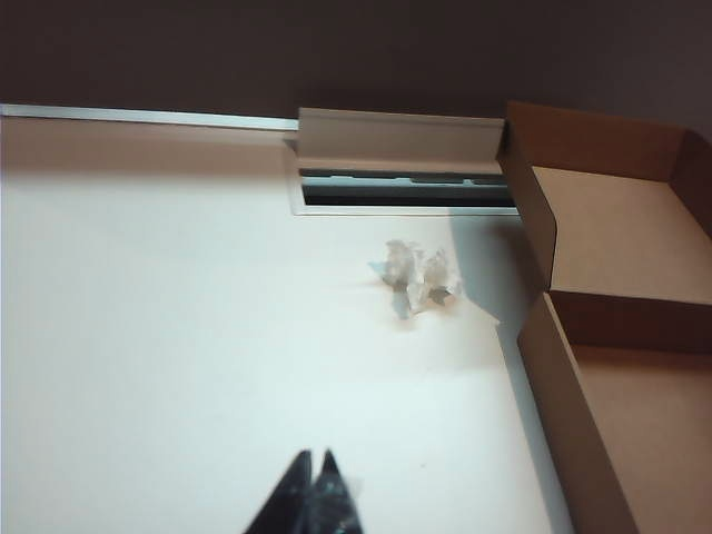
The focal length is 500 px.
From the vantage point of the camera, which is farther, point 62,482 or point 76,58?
point 76,58

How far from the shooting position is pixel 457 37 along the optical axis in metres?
0.54

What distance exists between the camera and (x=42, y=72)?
501 mm

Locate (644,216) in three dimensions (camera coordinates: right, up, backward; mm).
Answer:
(270, 50, -492)

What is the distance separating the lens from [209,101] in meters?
0.55

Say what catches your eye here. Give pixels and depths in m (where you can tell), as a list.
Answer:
- box [623,334]: 0.430 m
- white cable-slot cover [402,166]
- paper ball [416,273]: 0.446 m

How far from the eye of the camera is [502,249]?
514 millimetres

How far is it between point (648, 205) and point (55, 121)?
24.48 inches

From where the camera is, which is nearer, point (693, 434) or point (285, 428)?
point (285, 428)

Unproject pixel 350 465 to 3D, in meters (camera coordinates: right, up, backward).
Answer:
(-0.009, -0.128, -0.330)

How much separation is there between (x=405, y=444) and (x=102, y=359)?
0.714 feet

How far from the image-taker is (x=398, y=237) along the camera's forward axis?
500mm

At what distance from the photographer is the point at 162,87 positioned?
53.2cm

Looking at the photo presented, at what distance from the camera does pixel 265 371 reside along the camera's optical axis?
36.8 cm

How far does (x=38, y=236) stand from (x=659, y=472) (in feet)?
1.69

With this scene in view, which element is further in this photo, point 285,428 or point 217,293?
point 217,293

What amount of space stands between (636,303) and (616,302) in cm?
1.7

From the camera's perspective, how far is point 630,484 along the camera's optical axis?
351 mm
